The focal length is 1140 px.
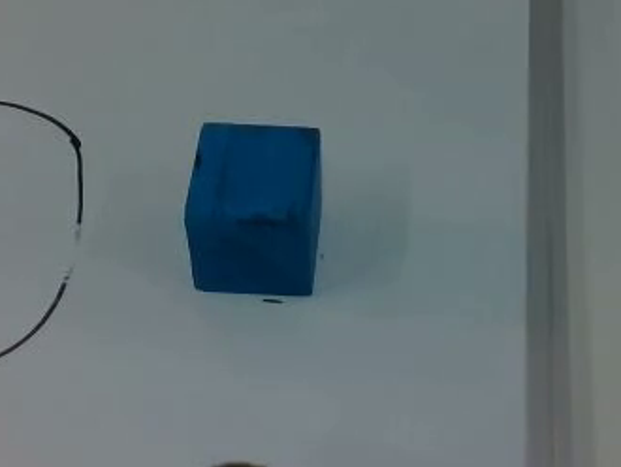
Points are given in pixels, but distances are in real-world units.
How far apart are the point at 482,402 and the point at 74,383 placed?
161mm

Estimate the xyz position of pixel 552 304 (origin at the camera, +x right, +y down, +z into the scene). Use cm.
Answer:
(10.0, 2.9, 47.3)

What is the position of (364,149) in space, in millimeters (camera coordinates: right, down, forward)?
(25, -39, 532)

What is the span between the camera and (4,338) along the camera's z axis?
0.471 m

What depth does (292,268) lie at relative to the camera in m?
0.462

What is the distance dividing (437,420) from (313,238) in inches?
3.56

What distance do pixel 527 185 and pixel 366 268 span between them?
0.087 metres

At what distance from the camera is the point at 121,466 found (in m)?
0.432

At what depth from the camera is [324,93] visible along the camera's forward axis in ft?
1.829

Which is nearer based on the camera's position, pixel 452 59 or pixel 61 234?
pixel 61 234

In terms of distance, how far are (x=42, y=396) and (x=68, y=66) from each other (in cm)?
19.4

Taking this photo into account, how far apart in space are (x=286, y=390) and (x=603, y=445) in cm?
12.2

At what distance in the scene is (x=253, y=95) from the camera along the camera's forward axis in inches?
21.99

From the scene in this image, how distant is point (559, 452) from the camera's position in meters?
0.428

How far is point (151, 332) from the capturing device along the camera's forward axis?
470 millimetres

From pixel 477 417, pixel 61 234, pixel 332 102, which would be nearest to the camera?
pixel 477 417

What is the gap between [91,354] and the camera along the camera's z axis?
0.464m

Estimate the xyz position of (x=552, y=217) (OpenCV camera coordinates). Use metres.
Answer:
(0.106, -0.007, 0.502)

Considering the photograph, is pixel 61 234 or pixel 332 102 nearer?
pixel 61 234

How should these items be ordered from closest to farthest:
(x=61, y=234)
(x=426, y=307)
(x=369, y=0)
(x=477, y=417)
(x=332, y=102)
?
(x=477, y=417) < (x=426, y=307) < (x=61, y=234) < (x=332, y=102) < (x=369, y=0)

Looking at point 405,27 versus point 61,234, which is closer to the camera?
point 61,234

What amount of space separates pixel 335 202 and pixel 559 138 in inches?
4.37

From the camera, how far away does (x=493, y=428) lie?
43.5 centimetres
